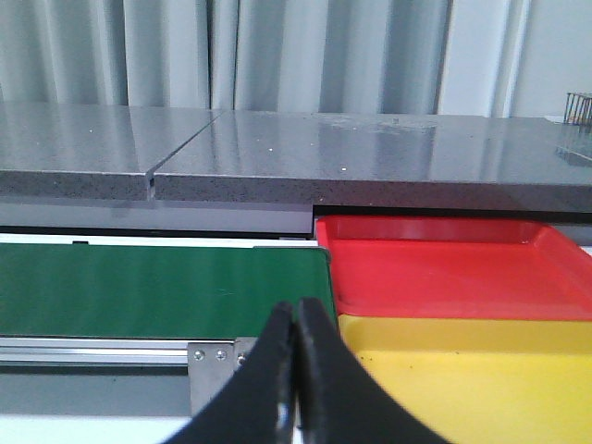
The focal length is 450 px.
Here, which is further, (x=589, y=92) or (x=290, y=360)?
(x=589, y=92)

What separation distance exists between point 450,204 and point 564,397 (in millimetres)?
294

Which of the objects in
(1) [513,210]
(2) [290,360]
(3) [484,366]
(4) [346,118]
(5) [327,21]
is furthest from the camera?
(5) [327,21]

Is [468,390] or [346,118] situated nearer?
[468,390]

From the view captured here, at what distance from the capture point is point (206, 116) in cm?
108.5

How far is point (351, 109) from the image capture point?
1.26 meters

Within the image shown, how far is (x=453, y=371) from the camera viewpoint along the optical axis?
1.300 feet

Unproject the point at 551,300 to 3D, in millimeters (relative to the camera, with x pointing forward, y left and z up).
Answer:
(506, -285, -98)

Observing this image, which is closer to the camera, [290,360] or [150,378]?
[290,360]

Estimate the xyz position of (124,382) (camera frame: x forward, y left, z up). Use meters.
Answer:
(0.379, 0.139, -0.141)

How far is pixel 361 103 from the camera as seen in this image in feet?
4.07

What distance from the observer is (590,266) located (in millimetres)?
522

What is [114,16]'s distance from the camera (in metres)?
1.20

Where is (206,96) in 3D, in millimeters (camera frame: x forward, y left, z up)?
(1252, 237, 314)

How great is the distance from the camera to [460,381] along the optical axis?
1.264ft

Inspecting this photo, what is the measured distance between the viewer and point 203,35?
120.0cm

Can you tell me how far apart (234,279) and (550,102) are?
3.608ft

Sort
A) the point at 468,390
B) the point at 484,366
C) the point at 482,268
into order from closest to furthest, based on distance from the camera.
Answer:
the point at 468,390
the point at 484,366
the point at 482,268

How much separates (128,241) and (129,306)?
30.1 cm

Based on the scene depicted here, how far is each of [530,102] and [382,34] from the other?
0.42m

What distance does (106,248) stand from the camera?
18.02 inches

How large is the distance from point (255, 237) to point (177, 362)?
345mm
